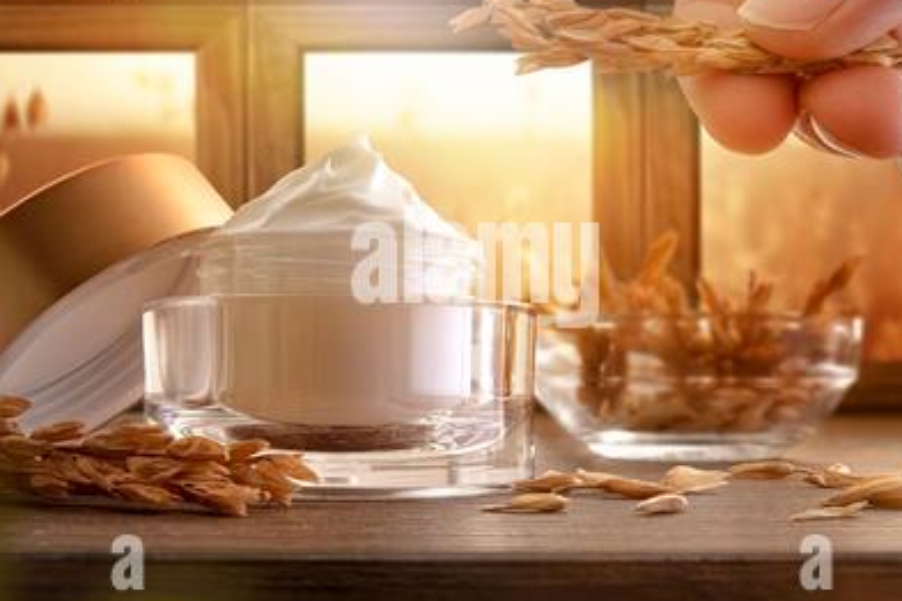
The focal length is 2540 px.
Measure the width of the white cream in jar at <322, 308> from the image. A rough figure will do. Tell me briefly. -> 0.05 metres wide.
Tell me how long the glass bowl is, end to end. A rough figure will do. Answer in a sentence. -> I'd say 0.07 metres.
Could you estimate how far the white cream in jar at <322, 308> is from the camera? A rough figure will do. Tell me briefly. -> Close to 0.42 metres.
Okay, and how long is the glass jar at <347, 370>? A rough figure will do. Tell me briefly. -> Around 0.07 metres, longest side.
